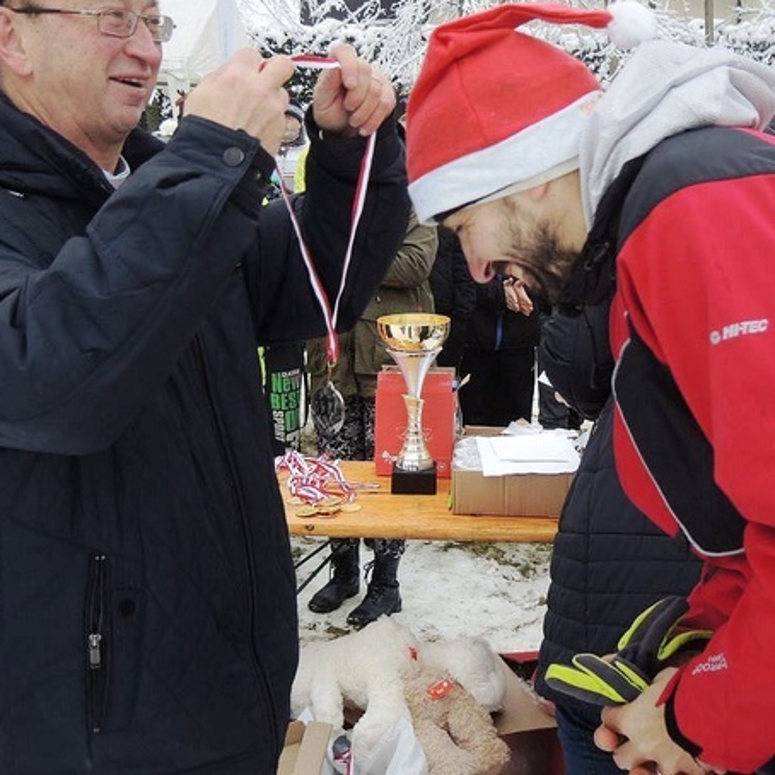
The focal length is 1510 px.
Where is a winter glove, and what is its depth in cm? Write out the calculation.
Position in the image: (629, 658)
Edges: (564, 693), (709, 630)
Size in the image = sqrt((709 - 564)^2 + (693 - 630)^2) = 158 px
Real size ≈ 17.5 cm
Depth = focal length * real size / size in the image = 1510 * 17.5 / 158 = 167.2 cm
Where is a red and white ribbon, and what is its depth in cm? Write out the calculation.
Position in the image: (352, 233)
Edges: (328, 58), (332, 362)
Size in the image = sqrt((332 - 328)^2 + (362 - 58)^2) = 304 px
Real size ≈ 34.7 cm
Depth = focal length * real size / size in the image = 1510 * 34.7 / 304 = 172.4 cm
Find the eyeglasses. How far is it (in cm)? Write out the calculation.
Position in the image: (115, 21)
Edges: (11, 7), (174, 29)
Size in the image = sqrt((174 - 11)^2 + (29 - 7)^2) = 164 px
Real size ≈ 19.0 cm
Depth = focal length * real size / size in the image = 1510 * 19.0 / 164 = 174.9 cm
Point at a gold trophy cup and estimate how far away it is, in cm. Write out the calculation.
Position in the image: (413, 367)
Edges: (413, 313), (413, 494)
Size in the image = 494 - 313 = 181 px
Real size ≈ 35.6 cm
Depth = focal length * real size / size in the image = 1510 * 35.6 / 181 = 297.0 cm
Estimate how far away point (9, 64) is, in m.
1.684
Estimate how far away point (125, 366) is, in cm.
142.2
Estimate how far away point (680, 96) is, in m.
1.421
